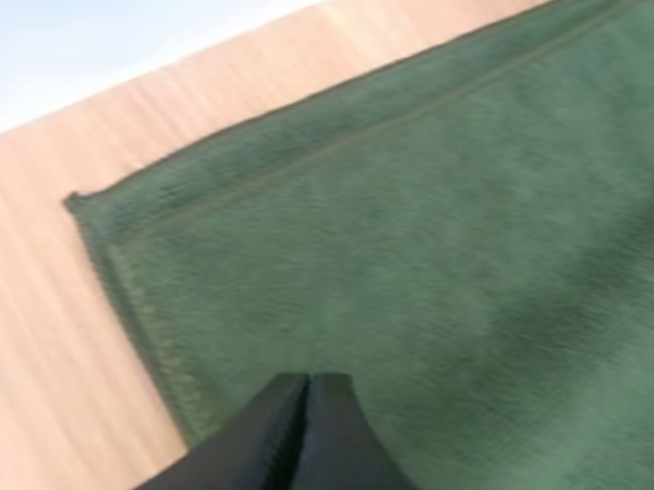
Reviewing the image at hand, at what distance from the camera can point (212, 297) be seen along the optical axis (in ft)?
0.657

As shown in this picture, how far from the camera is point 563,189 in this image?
0.233m

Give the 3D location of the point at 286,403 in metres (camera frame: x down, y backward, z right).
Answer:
(0.026, -0.106, -0.007)

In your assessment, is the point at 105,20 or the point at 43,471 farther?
the point at 105,20

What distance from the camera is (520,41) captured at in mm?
250

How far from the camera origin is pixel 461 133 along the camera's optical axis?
23.2cm

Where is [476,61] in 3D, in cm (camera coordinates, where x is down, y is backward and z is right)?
(-7.2, -24.4, 5.8)

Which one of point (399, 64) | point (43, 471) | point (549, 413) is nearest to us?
point (43, 471)

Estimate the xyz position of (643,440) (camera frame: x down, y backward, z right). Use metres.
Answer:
(0.067, -0.211, 0.109)

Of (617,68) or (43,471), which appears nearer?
(43,471)

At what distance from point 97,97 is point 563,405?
7.31 inches

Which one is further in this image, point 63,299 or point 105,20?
point 105,20

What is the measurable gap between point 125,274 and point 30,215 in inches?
1.35

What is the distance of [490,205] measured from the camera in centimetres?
22.6

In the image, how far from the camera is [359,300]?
208mm

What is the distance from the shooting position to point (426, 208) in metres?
0.221

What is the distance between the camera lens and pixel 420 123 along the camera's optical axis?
230 mm

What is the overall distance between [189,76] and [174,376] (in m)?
0.101

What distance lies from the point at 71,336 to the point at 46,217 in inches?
1.50

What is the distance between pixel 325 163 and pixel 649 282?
12.8 cm

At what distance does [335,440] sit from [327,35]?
0.180 meters

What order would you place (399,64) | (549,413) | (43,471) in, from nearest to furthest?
(43,471), (549,413), (399,64)

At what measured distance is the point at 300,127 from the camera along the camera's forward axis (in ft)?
0.735
